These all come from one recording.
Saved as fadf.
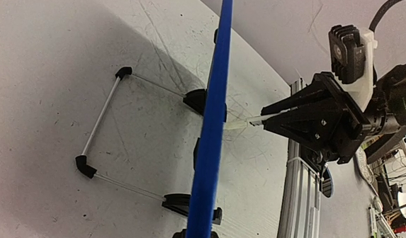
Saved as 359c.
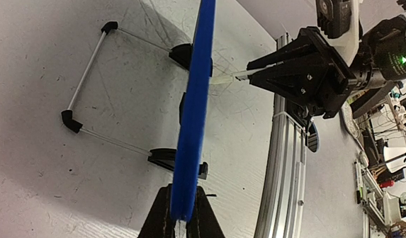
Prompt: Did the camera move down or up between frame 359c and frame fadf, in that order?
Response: up

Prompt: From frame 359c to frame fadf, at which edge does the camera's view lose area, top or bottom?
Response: bottom

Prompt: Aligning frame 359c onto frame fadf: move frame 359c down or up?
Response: down

